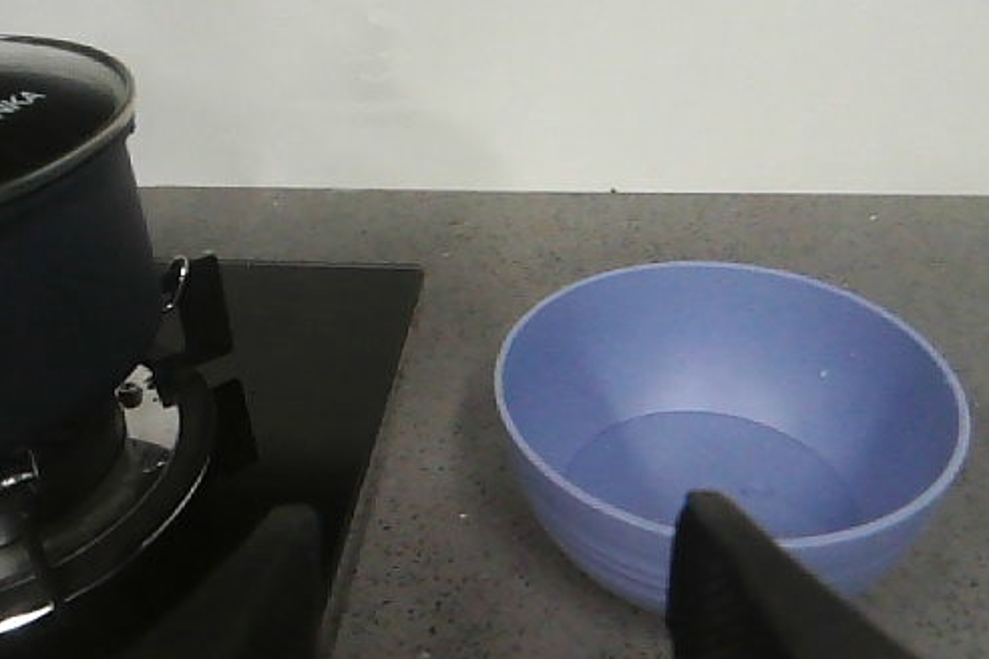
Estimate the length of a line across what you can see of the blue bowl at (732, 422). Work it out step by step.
True size ≈ 13.9 cm
Opposite edges: (512, 449), (967, 411)
Apparent size = sqrt((967 - 512)^2 + (449 - 411)^2) = 457 px
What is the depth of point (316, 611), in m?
0.108
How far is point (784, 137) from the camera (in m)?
0.603
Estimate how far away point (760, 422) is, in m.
0.394
